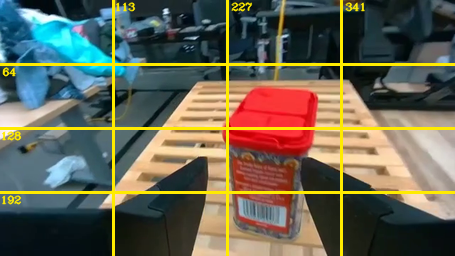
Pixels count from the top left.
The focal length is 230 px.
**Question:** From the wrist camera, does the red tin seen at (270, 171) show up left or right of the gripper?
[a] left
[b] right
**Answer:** [b]

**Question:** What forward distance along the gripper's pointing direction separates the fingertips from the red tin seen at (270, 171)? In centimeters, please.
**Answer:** 1.4 cm

